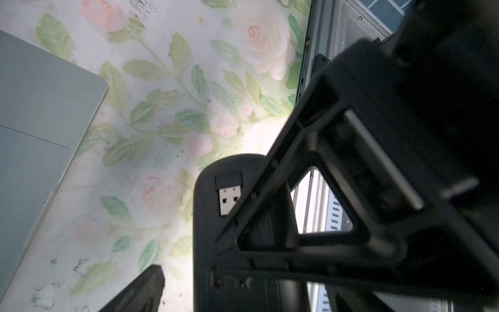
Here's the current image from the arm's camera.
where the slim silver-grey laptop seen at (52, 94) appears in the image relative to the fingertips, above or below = above
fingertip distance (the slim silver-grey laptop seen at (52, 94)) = 25cm
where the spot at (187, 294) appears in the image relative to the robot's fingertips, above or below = below
